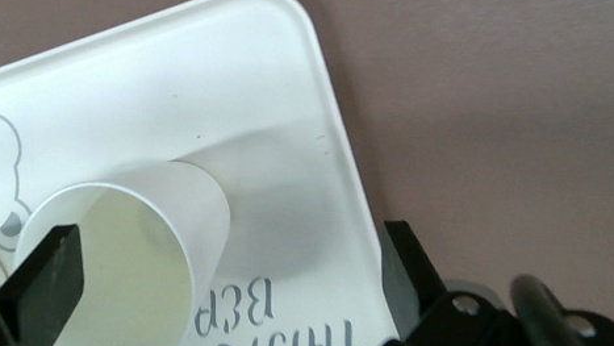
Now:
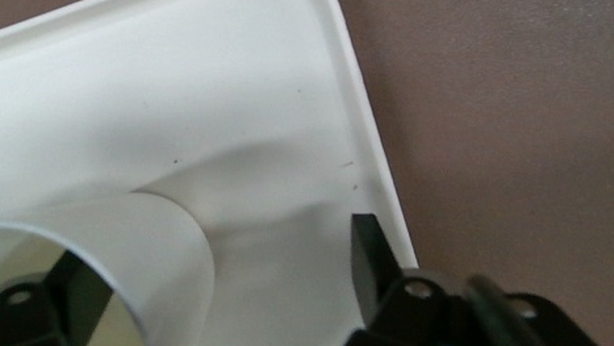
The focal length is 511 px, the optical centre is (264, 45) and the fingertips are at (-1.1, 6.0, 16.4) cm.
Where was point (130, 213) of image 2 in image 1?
[171, 175]
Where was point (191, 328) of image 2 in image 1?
[214, 258]
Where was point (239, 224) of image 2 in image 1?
[246, 180]
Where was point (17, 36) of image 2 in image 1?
[78, 48]
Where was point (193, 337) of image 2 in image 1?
[216, 259]
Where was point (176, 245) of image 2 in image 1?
[204, 198]
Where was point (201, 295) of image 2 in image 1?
[222, 234]
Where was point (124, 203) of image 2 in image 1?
[165, 168]
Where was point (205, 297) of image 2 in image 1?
[224, 236]
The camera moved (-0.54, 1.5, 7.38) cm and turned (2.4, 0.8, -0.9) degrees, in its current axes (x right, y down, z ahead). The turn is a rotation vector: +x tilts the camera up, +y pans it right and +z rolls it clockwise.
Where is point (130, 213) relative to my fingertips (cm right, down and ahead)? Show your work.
In image 1: (171, 175)
Lens distortion: small
Corrected for the turn = (171, 175) rotated by (-2.4, -0.8, 0.9) degrees = (160, 197)
Shift in x = 160 - 130 = 30 px
Pixels from centre = 160 - 264 = -104 px
Depth = (focal length · move right - pixels from centre · move ahead) / shift = (511 · (-0.54) - (-104) · 7.38) / 30 = (-275.94 - (-767.52)) / 30 = 491.58 / 30 = 16.4 cm
Right of the camera = (x - centre x) · depth / focal length = (130 - 264) · 16.4 / 511 = -4.3 cm
Down from the camera = (y - centre y) · depth / focal length = (213 - 45) · 16.4 / 511 = 5.4 cm
From the fingertips = (right, down, depth) - fingertips = (-4.3, 5.4, 16.4) - (-1.1, 6.0, 16.4) = (-3.2, -0.6, 0.0) cm
Between the fingers? maybe
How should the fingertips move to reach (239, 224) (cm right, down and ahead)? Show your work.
In image 1: (246, 180)
Lens distortion: small
Corrected for the turn = (246, 180) rotated by (-2.4, -0.8, 0.9) degrees = (236, 203)
Shift in y = 203 - 224 = -21 px
Pixels from centre = 203 - 45 = 158 px
Depth = (focal length · move down - pixels from centre · move ahead) / shift = (511 · 1.5 - 158 · 7.38) / (-21) = (766.5 - 1166.04) / (-21) = -399.54 / (-21) = 19.0 cm
Right of the camera = (x - centre x) · depth / focal length = (239 - 264) · 19.0 / 511 = -0.9 cm
Down from the camera = (y - centre y) · depth / focal length = (224 - 45) · 19.0 / 511 = 6.7 cm
From the fingertips = (right, down, depth) - fingertips = (-0.9, 6.7, 19.0) - (-1.1, 6.0, 16.4) = (0.2, 0.7, 2.6) cm
Between the fingers? no
